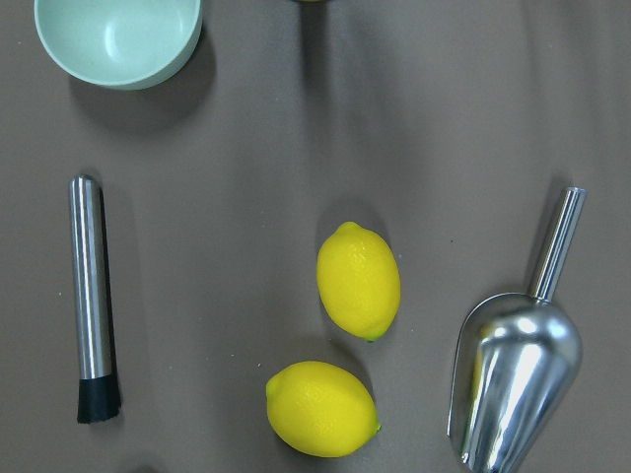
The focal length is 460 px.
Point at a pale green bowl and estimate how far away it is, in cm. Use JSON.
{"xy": [128, 44], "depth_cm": 40.8}
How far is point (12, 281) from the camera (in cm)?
40.6
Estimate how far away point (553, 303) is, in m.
0.38
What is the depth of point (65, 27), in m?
0.38
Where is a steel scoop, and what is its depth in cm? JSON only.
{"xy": [518, 354], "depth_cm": 35.8}
